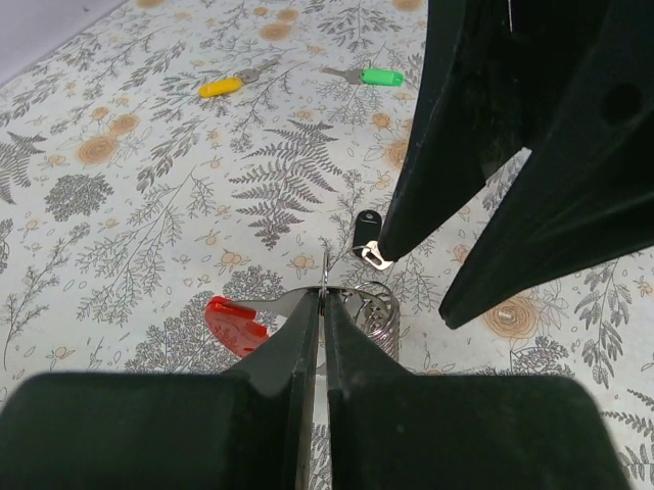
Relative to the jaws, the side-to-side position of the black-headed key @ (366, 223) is 1.4 inches right.
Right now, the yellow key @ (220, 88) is 14.4 inches from the gripper tips.
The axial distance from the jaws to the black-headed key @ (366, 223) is 6.0 inches.
